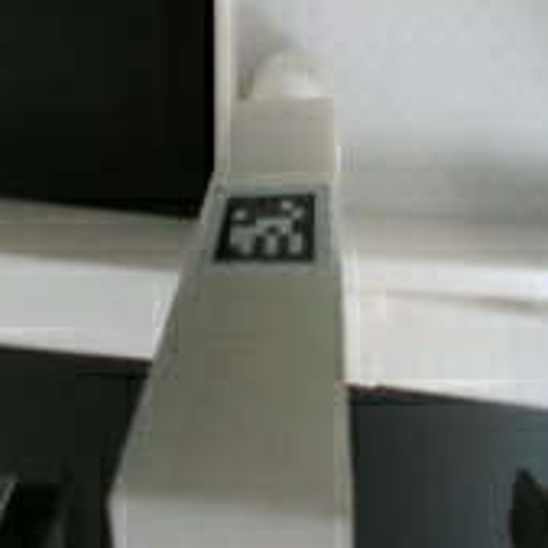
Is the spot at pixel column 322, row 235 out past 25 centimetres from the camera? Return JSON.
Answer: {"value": false}
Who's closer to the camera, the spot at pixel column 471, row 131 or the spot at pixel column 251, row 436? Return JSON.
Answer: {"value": "spot at pixel column 251, row 436"}
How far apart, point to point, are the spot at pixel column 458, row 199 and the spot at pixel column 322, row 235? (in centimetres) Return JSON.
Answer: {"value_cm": 11.9}
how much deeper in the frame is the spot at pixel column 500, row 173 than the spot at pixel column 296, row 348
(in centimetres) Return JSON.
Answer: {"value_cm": 11.9}
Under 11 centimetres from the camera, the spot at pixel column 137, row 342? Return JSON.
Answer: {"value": false}
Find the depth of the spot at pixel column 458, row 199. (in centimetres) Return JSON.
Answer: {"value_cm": 20.5}
